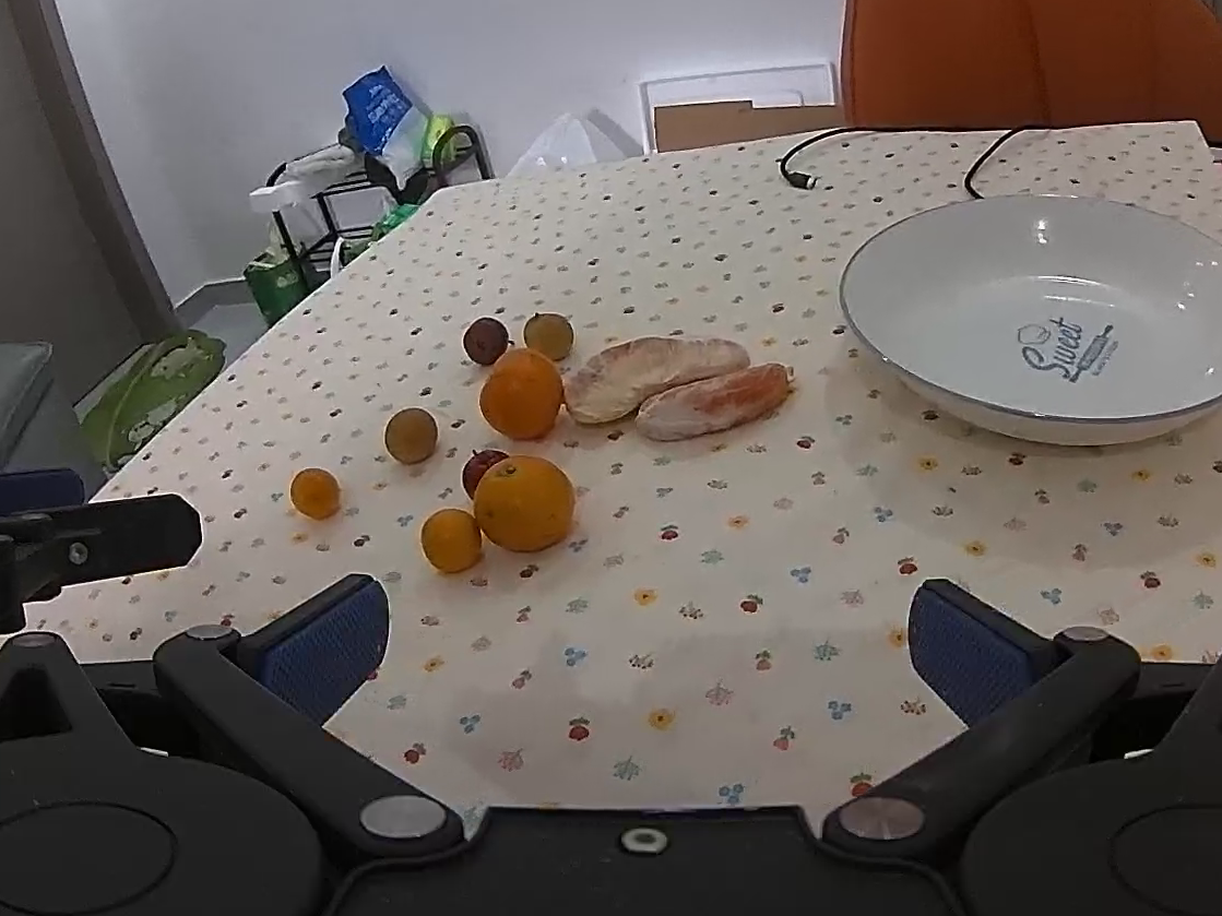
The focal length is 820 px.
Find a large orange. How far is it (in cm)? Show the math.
Position in the image: (526, 492)
Endpoints: (474, 504), (574, 504)
Apparent span = 574 - 474 = 100 px
Actual span ≈ 3.9 cm
Distance from the camera = focal length × actual span / apparent span = 820 × 3.9 / 100 = 32.0 cm
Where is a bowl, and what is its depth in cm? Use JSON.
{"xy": [1055, 320], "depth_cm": 36.7}
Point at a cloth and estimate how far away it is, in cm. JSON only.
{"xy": [709, 645], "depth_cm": 26.2}
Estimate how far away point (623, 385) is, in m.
0.380
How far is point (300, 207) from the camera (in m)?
2.256
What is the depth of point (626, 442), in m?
0.369
